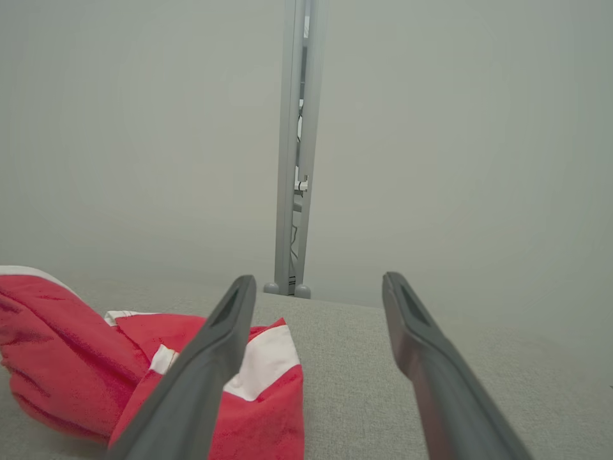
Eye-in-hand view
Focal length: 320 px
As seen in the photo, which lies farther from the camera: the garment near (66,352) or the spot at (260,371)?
I think the spot at (260,371).

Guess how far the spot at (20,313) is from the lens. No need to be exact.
Estimated at 7 inches.

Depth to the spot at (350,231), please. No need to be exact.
Depth: 28 inches.

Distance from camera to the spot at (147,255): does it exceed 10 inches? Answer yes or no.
Yes.

